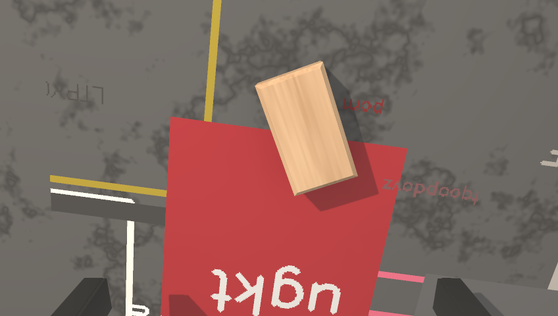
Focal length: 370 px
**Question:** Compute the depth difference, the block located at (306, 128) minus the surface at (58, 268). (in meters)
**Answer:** roughly -0.030 m

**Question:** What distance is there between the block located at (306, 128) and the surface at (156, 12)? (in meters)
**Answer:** roughly 0.059 m

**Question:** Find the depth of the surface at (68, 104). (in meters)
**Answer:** roughly 0.124 m

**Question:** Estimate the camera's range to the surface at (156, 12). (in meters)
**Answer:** roughly 0.116 m

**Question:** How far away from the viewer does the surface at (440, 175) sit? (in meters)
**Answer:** roughly 0.128 m

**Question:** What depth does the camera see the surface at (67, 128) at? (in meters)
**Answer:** roughly 0.127 m

